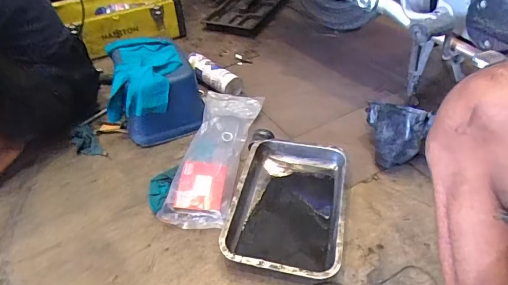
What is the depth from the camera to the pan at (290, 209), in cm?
77.7
